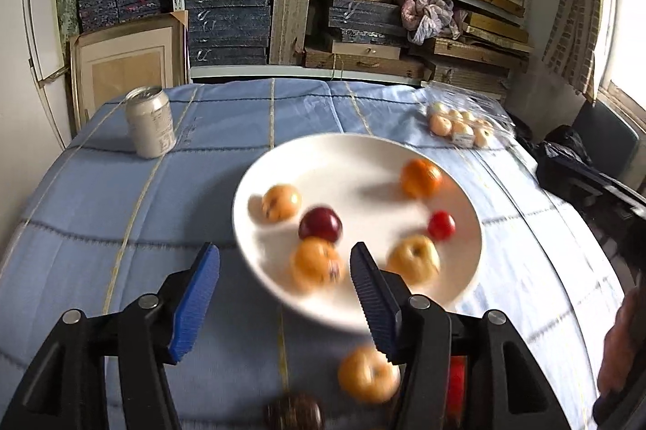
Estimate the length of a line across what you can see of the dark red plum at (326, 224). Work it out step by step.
Physical size ≈ 3.7 cm
Endpoints: (300, 221), (342, 226)
Size in the image = sqrt((342 - 300)^2 + (226 - 221)^2) = 42 px
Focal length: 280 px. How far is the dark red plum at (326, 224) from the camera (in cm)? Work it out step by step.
Distance = focal length * physical size / size in the image = 280 * 3.7 / 42 = 24.7 cm
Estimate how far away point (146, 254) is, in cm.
24.4
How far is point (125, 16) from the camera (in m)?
1.057
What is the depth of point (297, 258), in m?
0.203
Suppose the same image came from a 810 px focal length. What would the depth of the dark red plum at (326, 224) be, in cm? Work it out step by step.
Distance = focal length * physical size / size in the image = 810 * 3.7 / 42 = 71.4 cm
